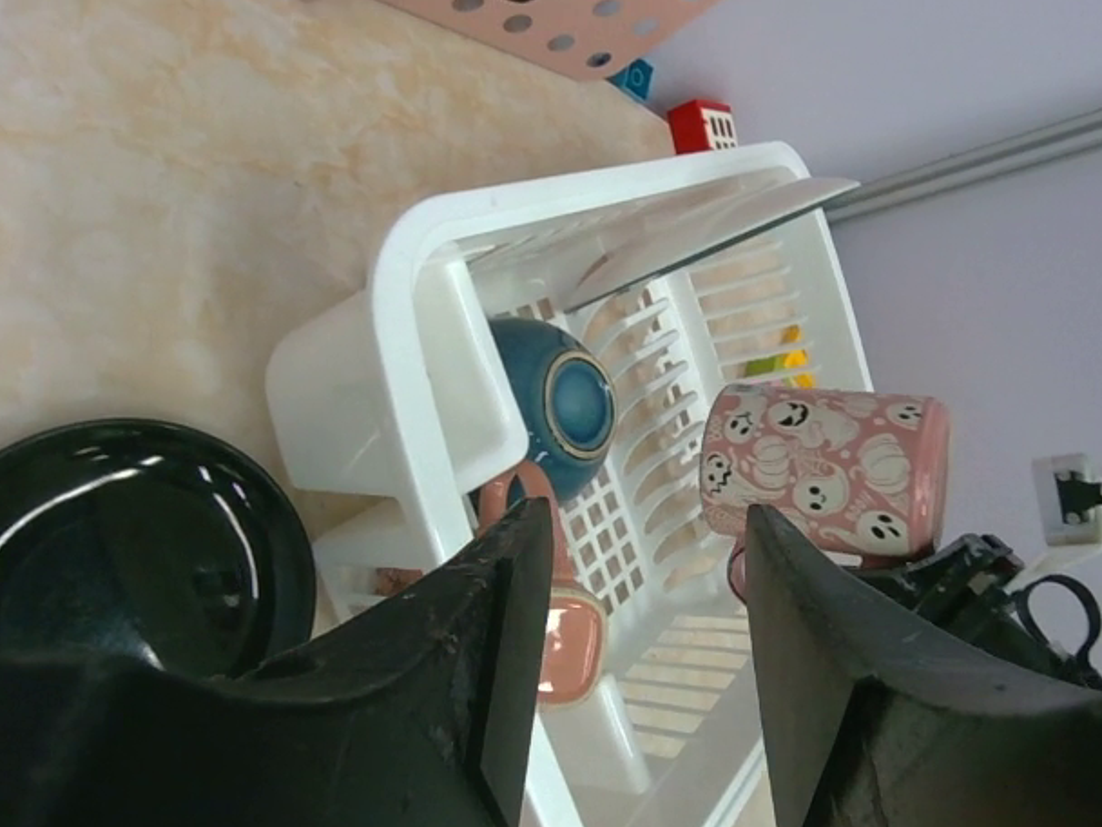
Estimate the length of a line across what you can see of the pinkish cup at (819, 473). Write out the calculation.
Real size ≈ 12.3 cm
Opposite edges: (702, 464), (944, 483)
Apparent size = √((944 - 702)² + (483 - 464)²) = 243 px
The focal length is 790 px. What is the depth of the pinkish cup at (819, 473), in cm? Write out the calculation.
Depth = focal length × real size / apparent size = 790 × 12.3 / 243 = 40.0 cm
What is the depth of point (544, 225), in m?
0.35
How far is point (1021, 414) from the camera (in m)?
0.80
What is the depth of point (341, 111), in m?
0.43
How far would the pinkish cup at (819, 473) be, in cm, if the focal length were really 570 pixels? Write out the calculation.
Depth = focal length × real size / apparent size = 570 × 12.3 / 243 = 28.9 cm
